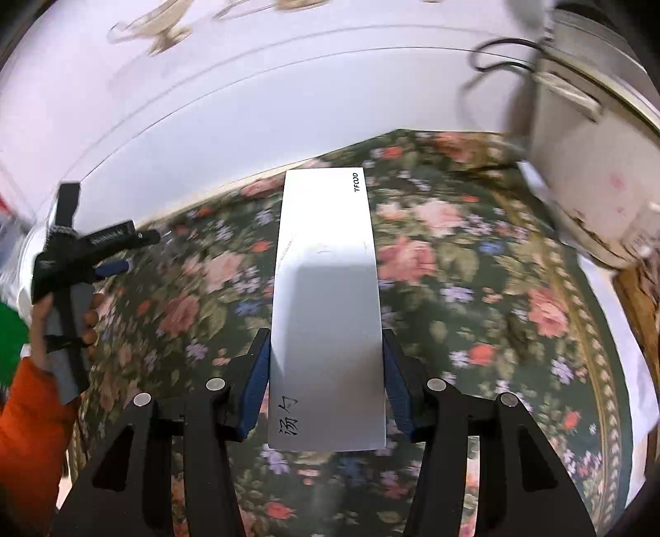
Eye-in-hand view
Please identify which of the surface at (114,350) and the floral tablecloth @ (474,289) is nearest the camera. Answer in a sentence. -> I'd say the floral tablecloth @ (474,289).
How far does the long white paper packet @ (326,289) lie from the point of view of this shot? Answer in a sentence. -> The depth is 4.6 in.
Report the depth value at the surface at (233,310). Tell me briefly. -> Somewhere near 9.7 in.
